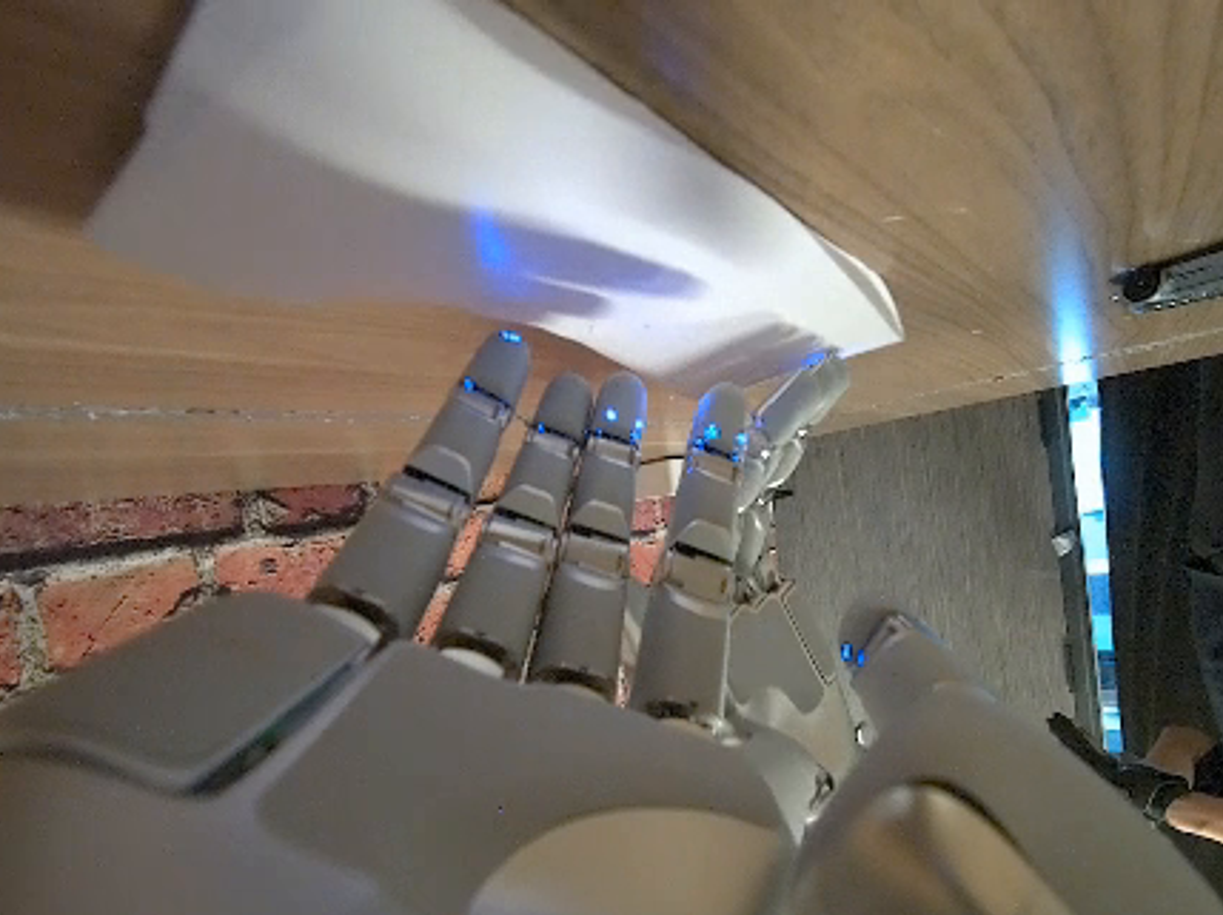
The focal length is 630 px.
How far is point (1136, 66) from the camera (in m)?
0.114
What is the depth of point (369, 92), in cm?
9.0
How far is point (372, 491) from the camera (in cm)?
57.6
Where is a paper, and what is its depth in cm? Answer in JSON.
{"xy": [391, 155], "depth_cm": 10.5}
